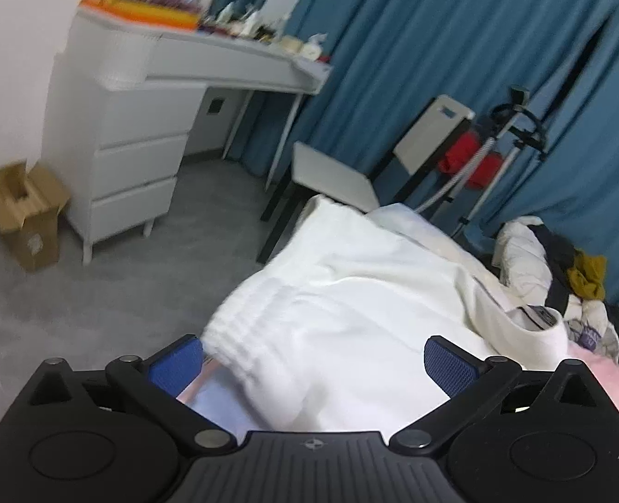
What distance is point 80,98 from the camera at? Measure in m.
0.80 metres
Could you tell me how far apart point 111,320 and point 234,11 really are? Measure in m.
1.40 metres
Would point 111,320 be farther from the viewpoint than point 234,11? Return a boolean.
false
